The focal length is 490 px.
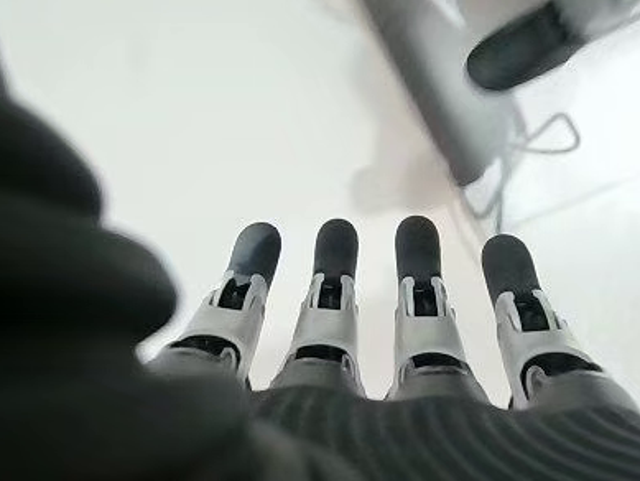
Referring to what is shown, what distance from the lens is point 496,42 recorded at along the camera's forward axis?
501mm

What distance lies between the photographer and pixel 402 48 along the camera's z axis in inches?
22.00

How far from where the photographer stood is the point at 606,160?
501mm

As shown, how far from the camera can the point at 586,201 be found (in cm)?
51.3

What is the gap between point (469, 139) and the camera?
1.809ft

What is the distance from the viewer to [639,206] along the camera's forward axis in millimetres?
495

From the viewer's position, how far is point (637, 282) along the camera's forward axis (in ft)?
1.656

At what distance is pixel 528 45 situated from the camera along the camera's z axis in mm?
487

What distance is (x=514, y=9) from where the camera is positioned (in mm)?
508
